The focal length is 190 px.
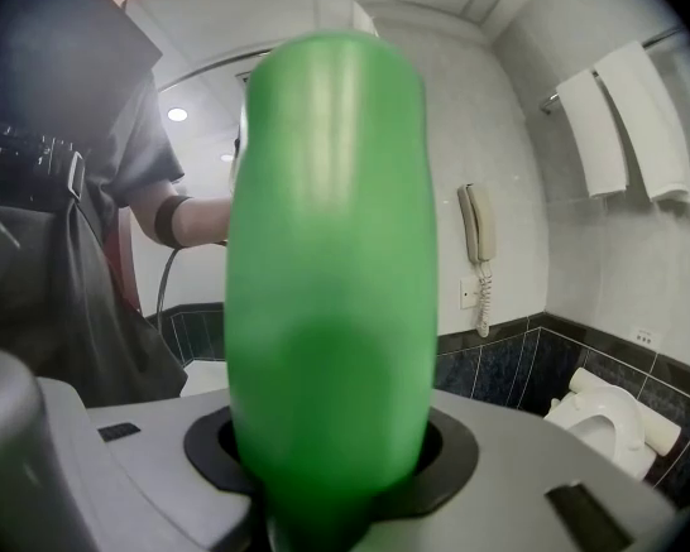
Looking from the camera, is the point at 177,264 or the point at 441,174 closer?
the point at 441,174

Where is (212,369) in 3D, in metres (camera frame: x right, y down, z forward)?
(-1.043, 0.752, 1.230)

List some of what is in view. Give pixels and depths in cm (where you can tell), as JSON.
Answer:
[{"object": "toilet", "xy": [603, 420]}, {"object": "wall phone", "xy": [477, 248], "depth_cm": 46.8}]

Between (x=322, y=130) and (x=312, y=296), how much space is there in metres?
0.04

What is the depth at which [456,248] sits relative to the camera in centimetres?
50.6

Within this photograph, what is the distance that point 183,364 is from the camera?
1173 mm

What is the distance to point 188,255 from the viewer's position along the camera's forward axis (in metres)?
1.14

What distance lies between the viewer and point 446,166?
477 millimetres

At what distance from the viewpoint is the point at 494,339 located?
1.806 feet

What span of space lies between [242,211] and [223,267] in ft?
4.64

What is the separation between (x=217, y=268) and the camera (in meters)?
1.19

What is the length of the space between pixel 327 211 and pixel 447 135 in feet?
2.19

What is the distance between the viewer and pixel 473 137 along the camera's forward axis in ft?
1.54

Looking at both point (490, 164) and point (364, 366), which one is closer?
point (364, 366)

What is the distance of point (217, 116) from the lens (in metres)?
1.03

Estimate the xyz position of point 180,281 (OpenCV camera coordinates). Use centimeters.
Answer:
(-126.2, 3.8, 117.0)

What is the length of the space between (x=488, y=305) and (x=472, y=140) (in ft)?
1.66

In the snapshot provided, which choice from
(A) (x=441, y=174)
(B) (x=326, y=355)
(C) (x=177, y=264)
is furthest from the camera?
(C) (x=177, y=264)
